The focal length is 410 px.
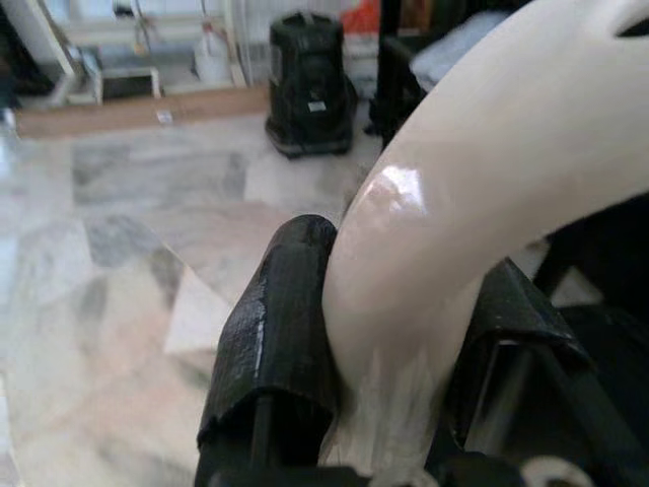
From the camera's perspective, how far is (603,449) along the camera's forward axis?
0.074m

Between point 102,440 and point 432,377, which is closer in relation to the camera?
point 432,377

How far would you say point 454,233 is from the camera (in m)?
0.082

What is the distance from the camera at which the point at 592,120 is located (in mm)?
65

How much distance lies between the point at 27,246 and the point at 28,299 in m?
0.213

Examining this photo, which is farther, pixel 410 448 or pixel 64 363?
pixel 64 363

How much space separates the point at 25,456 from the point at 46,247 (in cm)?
57.5

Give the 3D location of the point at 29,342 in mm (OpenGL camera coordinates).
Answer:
(-663, -235, -907)

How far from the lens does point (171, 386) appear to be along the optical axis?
0.837 metres

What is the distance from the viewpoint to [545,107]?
2.71 inches

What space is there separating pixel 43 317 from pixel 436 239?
3.699 feet

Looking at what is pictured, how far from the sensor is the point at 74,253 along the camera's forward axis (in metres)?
1.109

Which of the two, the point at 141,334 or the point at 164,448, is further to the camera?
the point at 141,334

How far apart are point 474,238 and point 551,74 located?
32 millimetres

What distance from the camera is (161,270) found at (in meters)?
1.062

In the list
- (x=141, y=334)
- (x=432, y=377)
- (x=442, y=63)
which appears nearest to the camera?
(x=432, y=377)

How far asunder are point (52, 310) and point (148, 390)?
1.139 ft

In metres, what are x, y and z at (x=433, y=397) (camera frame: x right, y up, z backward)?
(0.018, -0.028, -0.070)

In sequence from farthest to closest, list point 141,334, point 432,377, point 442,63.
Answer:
point 141,334
point 442,63
point 432,377

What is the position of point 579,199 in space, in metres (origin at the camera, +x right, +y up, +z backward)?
(0.045, 0.007, -0.073)

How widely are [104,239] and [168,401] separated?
552 millimetres

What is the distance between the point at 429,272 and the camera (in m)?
0.083

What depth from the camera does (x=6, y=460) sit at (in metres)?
0.747
